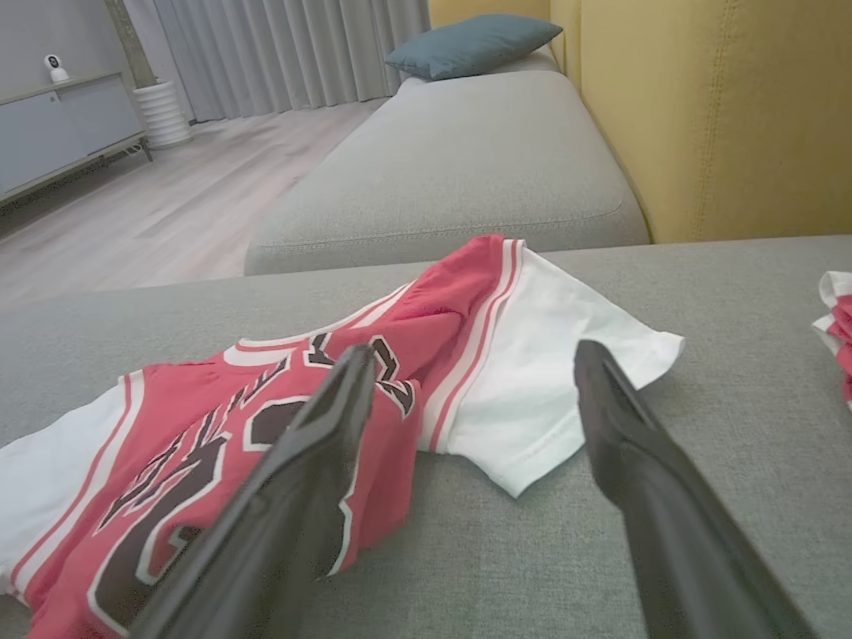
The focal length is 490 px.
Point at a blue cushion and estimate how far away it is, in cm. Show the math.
Pixel: (469, 47)
Edges: (399, 69), (549, 23)
Apparent size = sqrt((549 - 399)**2 + (69 - 23)**2) = 157 px
Real size ~ 52.5 cm
Distance from the camera = focal length * real size / apparent size = 490 * 52.5 / 157 = 163.9 cm
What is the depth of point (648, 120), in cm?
63.6
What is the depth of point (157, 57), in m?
3.38
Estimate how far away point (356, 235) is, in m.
0.65
